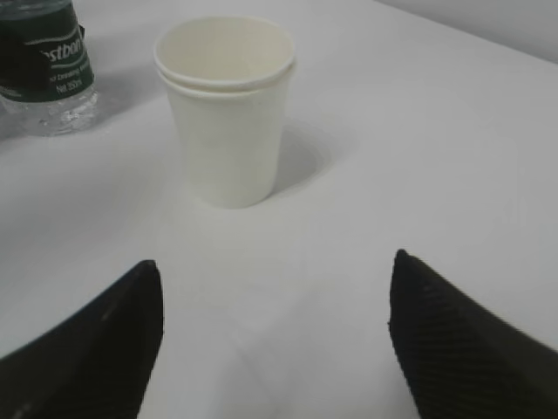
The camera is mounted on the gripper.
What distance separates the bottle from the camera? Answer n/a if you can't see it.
26.6 cm
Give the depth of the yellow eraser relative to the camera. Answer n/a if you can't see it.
n/a
